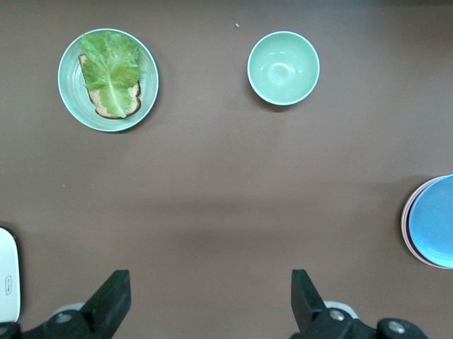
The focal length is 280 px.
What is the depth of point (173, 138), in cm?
57.0
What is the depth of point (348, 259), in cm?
59.5
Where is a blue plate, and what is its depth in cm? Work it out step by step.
Position in the image: (433, 221)
Endpoints: (430, 184), (430, 260)
Span in pixels = 260 - 184 = 76 px
Physical span ~ 16.0 cm
Depth = focal length * physical span / span in pixels = 280 * 16.0 / 76 = 58.9 cm
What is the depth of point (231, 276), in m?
0.598
